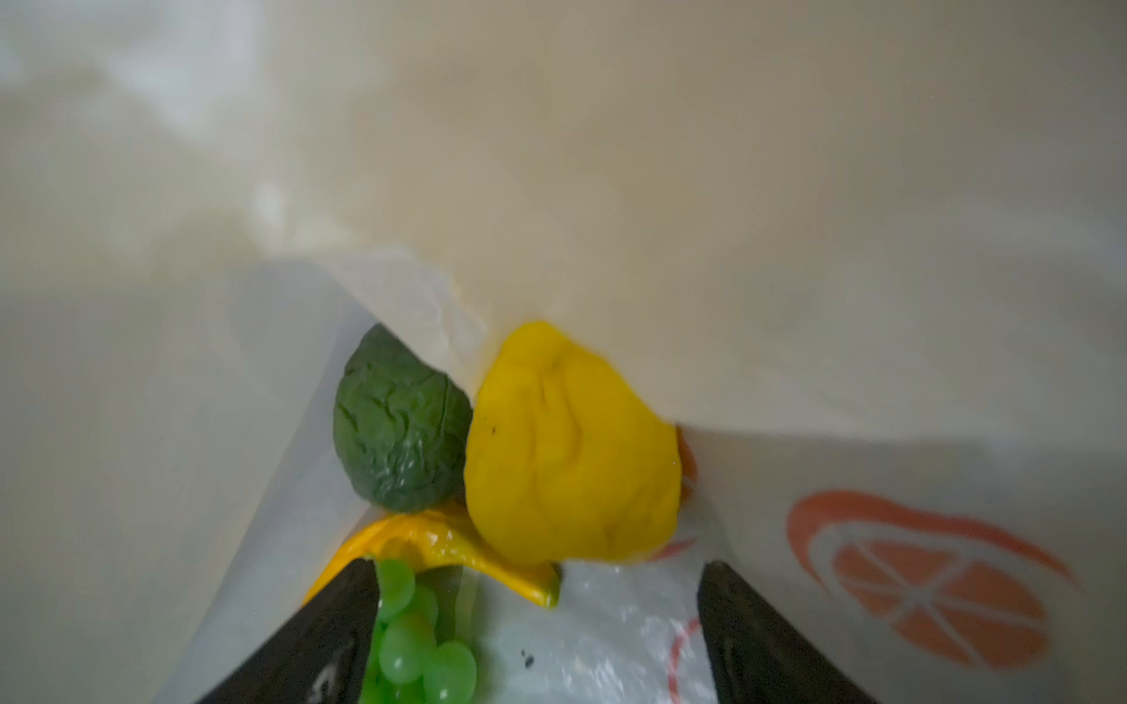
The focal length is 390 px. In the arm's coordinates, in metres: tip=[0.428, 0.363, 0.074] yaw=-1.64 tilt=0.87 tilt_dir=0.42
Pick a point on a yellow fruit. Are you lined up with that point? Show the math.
Yellow fruit: at (573, 463)
Spot straight below the gripper: (559, 565)
Offset right in the picture ≈ 0.006 m
Offset up in the picture ≈ 0.025 m
Picture right, in the arm's axes = (cos(yaw), sin(yaw)) = (cos(-1.64), sin(-1.64)) = (-0.069, -0.998)
Picture up, in the arm's axes = (-sin(yaw), cos(yaw)) = (0.998, -0.069)
Move = offset right · picture right + offset up · picture up = 0.006 · (-0.069, -0.998) + 0.025 · (0.998, -0.069) = (0.025, -0.008) m
New position = tip + move = (0.428, 0.363) + (0.025, -0.008) = (0.453, 0.355) m
Length of the move = √(0.025² + (-0.008)²) = 0.026 m
Lined up (within 0.02 m)? 0.026 ≥ 0.02, so no
